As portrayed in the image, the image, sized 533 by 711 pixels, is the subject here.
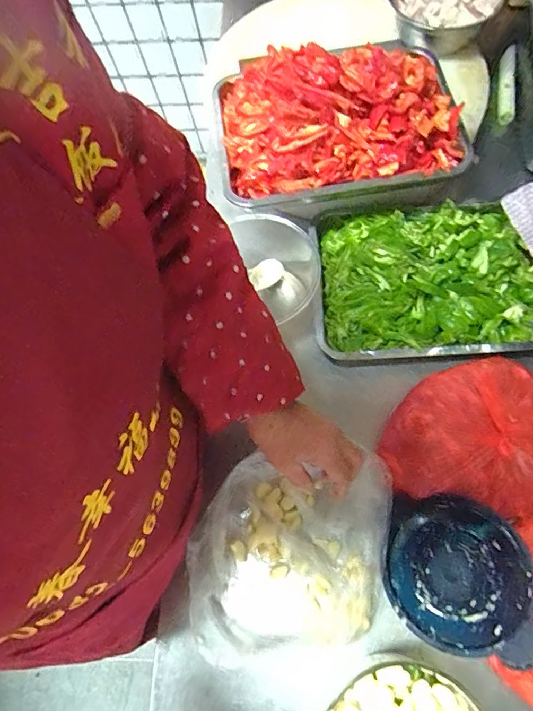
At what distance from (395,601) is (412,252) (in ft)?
1.506

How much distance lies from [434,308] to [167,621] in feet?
1.768

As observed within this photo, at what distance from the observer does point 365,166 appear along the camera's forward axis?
0.586 metres

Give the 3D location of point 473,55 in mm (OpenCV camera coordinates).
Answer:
(345, -484, 701)

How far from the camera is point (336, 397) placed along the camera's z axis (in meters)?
0.623

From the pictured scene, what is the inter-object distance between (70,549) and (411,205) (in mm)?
634

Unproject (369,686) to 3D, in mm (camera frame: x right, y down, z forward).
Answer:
(106, 339, 381)

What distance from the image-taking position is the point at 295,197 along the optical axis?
59.8 cm

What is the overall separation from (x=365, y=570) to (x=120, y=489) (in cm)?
34.0

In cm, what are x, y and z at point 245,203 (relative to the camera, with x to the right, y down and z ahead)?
(-2.4, -20.8, 61.3)

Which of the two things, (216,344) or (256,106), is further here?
(256,106)

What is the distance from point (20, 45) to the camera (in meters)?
0.186

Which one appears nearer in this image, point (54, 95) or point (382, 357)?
point (54, 95)

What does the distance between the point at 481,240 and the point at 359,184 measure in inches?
7.39

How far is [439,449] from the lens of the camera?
1.567ft

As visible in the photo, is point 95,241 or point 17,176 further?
point 95,241

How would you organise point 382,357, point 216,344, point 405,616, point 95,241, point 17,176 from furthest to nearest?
point 382,357
point 405,616
point 216,344
point 95,241
point 17,176

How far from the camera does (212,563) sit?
0.488 m

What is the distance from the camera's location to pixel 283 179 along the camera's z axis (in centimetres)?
58.5

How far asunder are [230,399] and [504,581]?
14.06 inches

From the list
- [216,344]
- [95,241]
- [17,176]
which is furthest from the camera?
[216,344]

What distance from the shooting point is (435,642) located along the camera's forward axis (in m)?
0.422

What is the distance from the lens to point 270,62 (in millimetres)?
616
